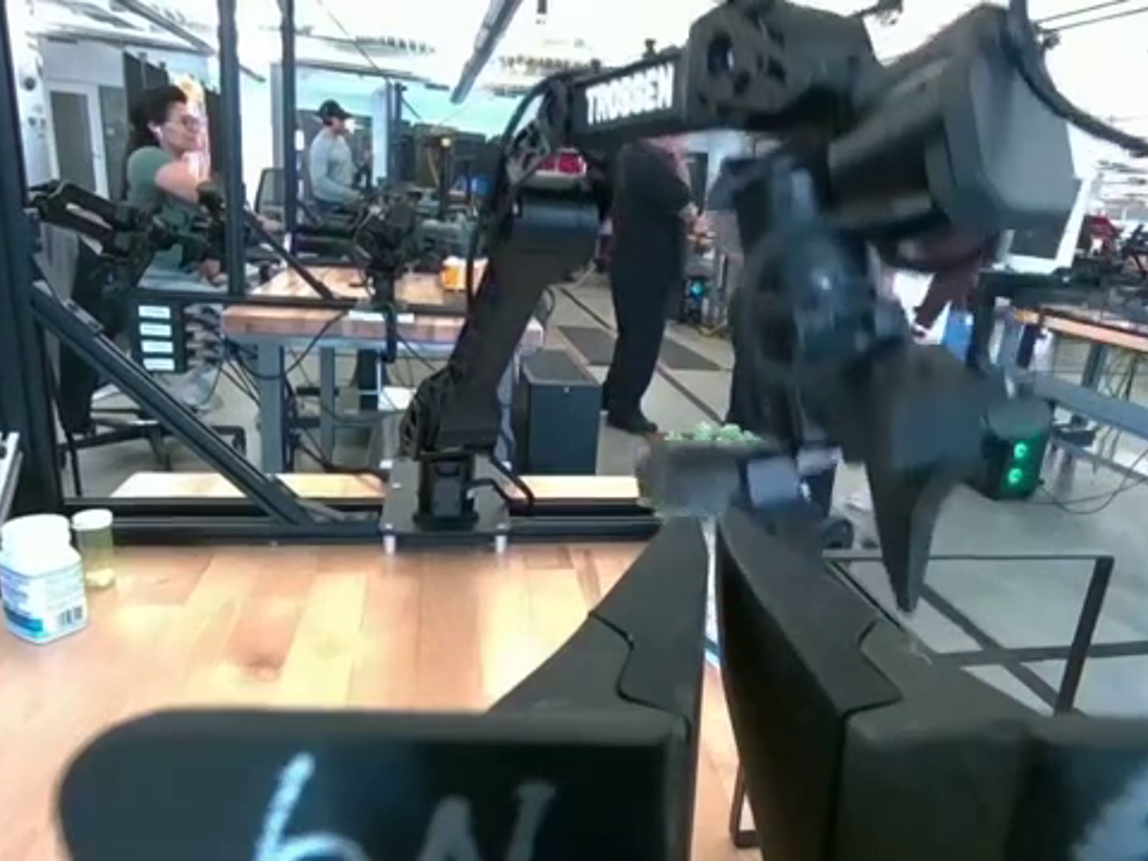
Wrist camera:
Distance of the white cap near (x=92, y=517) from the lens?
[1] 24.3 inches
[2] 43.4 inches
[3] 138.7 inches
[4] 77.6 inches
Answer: 1
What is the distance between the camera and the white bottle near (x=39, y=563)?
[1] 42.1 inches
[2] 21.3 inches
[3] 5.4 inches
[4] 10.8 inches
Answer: 2
